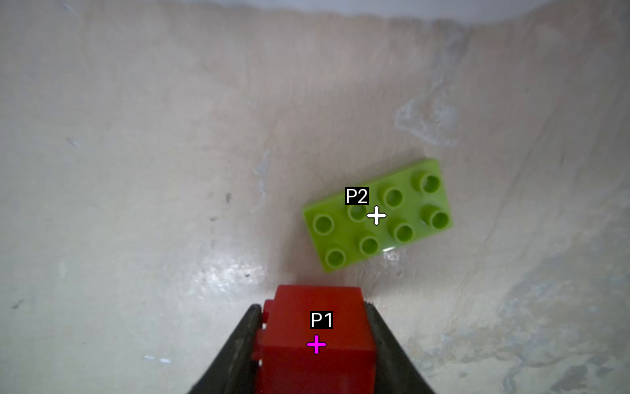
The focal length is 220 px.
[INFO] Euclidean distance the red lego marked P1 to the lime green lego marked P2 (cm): 5
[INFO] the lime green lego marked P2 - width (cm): 3
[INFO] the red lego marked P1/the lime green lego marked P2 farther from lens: lime green lego
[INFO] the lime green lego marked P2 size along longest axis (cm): 6
